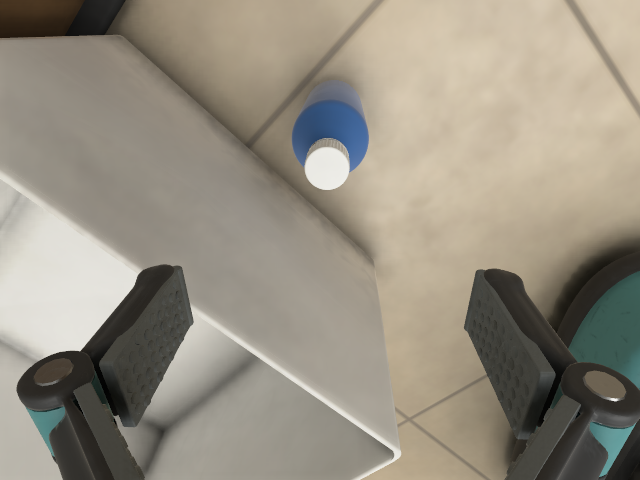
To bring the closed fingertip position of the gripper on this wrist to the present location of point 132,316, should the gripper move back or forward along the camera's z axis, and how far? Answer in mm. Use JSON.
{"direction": "back", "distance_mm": 28}

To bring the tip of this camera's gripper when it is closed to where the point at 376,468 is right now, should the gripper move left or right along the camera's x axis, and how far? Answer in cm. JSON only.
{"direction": "right", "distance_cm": 3.9}

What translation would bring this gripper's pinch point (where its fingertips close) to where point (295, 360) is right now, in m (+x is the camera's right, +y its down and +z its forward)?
(-0.018, 0.059, 0.118)

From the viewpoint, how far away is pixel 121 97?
30.9 centimetres

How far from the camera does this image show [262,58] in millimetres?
394

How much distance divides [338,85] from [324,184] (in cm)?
16.1

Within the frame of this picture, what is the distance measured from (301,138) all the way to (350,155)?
3.8 cm

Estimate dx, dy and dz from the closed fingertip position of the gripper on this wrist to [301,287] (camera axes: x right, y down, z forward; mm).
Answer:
(-18, 20, 184)

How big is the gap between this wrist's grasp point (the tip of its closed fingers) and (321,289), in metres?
0.209

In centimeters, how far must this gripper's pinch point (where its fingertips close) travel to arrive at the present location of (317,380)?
14.1

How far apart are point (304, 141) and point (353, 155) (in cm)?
3.6

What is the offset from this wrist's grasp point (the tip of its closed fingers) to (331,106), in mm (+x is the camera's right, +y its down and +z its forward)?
(6, -115, 145)

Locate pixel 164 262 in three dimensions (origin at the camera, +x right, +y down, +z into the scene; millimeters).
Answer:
(-90, 13, 225)

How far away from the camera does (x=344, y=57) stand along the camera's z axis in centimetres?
39.0

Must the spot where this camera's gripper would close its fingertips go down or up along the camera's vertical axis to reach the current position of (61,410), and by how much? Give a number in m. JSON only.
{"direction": "down", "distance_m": 0.019}

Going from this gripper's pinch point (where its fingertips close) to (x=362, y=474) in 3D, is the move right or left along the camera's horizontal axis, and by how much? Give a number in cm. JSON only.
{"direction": "right", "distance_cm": 2.9}

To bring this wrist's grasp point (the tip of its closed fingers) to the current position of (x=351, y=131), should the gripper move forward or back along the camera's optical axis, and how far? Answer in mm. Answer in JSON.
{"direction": "forward", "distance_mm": 140}

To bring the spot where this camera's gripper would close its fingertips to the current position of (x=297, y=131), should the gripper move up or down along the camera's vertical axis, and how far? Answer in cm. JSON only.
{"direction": "up", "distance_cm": 9.9}

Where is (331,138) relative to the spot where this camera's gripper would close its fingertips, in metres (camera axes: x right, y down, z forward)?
(0.005, -0.084, 0.115)

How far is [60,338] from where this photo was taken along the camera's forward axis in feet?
1.926
